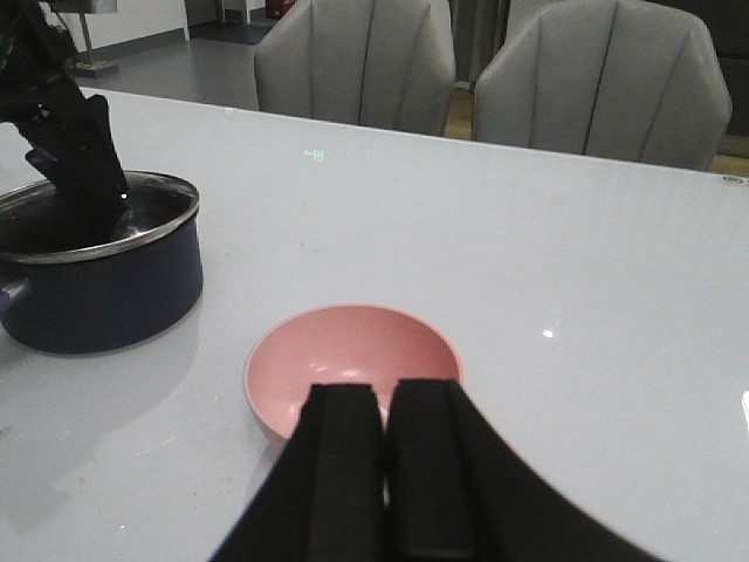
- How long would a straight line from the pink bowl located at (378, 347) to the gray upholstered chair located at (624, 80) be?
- 102.3 cm
